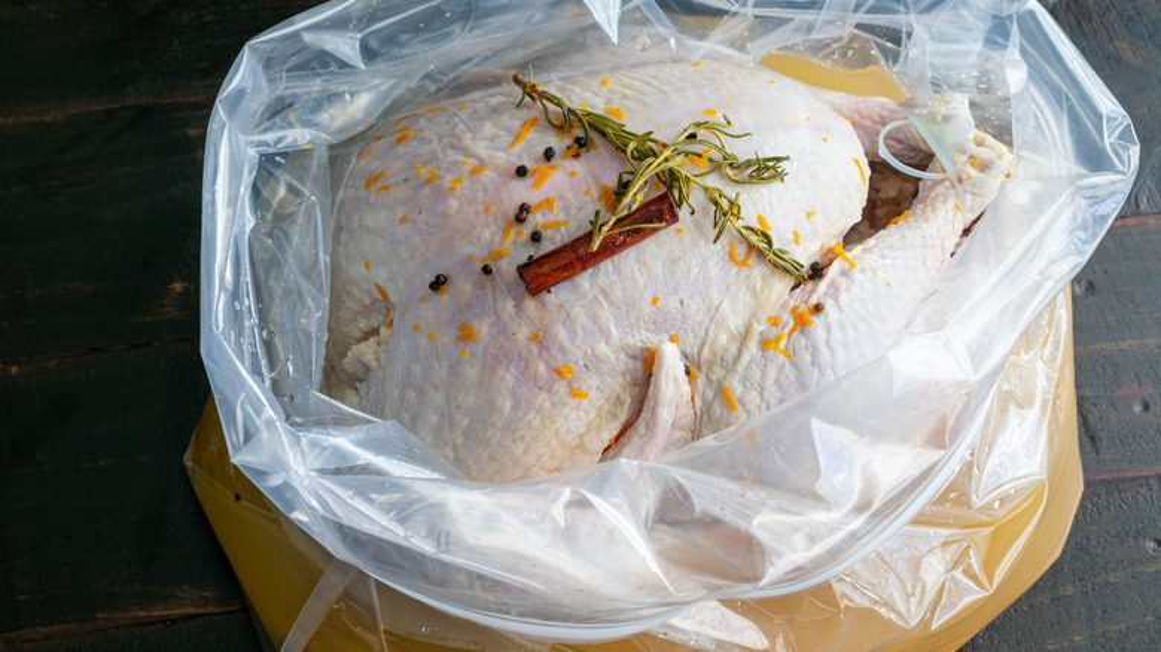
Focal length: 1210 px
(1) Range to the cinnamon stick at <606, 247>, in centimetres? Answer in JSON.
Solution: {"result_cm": 59.7}
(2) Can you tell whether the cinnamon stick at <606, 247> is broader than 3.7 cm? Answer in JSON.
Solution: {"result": false}
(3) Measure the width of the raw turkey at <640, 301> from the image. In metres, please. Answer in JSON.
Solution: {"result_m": 0.195}
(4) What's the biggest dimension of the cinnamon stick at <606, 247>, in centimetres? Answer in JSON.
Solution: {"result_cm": 8.4}
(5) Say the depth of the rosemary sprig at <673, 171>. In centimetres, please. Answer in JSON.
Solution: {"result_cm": 60.0}
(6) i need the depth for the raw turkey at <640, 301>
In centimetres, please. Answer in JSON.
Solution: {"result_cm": 60.8}
